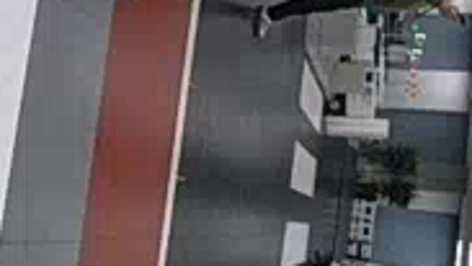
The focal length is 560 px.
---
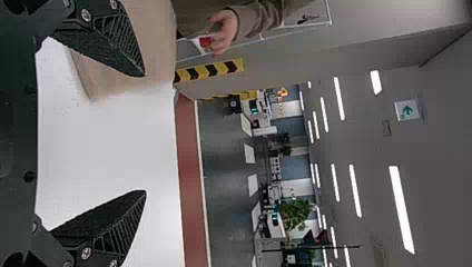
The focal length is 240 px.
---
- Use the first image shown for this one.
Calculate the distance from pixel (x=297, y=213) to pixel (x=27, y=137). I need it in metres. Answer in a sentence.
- Pixel (x=297, y=213) and pixel (x=27, y=137) sit about 5.74 meters from each other.
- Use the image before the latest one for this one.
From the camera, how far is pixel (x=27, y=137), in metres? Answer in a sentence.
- Pixel (x=27, y=137) appears at a camera distance of 1.69 meters.
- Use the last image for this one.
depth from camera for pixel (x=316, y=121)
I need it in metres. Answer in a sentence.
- In camera coordinates, pixel (x=316, y=121) has a depth of 9.32 meters.
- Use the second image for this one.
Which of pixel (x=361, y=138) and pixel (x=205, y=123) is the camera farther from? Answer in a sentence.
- Measured from the camera, the farther of pixel (x=361, y=138) and pixel (x=205, y=123) is pixel (x=361, y=138).
